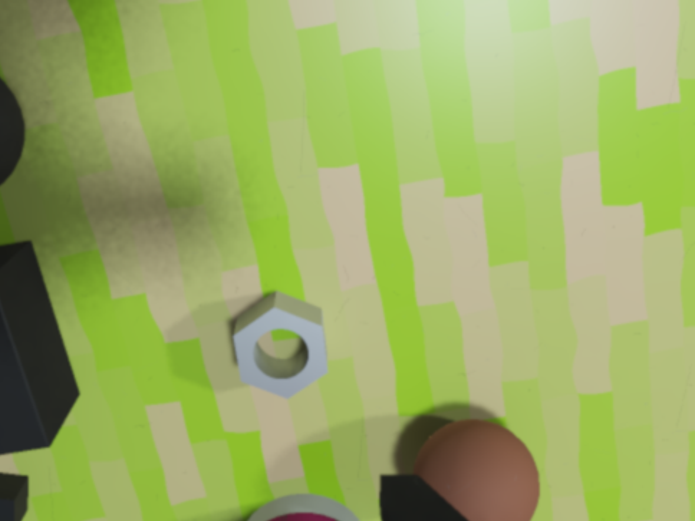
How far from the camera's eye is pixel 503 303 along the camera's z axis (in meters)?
0.365

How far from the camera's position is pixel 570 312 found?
1.208 feet

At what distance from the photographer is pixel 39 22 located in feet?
1.044

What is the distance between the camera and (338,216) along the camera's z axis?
1.145 feet

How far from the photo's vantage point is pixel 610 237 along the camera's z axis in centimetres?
35.7

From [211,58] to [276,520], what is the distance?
214 mm

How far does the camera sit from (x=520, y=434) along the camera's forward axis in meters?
0.388

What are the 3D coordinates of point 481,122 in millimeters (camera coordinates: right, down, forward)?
(56, -58, 338)

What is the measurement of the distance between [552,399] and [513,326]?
4.4 cm

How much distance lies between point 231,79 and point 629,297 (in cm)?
20.1

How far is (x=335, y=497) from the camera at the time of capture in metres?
0.397

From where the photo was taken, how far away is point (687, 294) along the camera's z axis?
0.367 meters

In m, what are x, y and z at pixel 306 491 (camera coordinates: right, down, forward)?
(-0.020, 0.115, 0.395)
